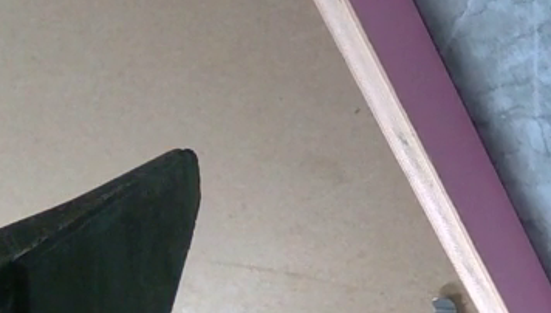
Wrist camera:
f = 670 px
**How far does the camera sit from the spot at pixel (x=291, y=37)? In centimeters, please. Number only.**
20.7

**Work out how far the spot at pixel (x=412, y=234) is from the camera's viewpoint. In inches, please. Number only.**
8.7

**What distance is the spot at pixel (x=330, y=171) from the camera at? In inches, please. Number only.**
8.8

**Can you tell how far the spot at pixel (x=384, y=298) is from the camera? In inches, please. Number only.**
9.4

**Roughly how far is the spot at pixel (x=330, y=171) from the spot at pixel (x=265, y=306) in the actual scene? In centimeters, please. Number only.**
7.3

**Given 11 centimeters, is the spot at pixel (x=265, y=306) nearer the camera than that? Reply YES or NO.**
NO

